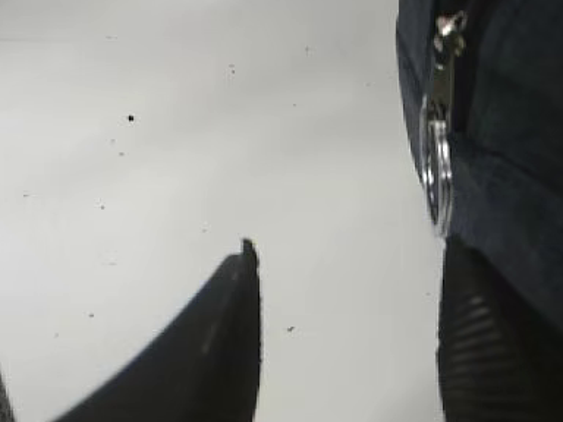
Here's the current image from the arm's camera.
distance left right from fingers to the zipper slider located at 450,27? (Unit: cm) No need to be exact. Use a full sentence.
Compared with the fingertips, the zipper slider located at 450,27 sits off to the side by 2cm to the right.

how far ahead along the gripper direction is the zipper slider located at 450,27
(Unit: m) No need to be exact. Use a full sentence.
Along the tool axis, the zipper slider located at 450,27 sits beyond the tool tip by 0.03m.

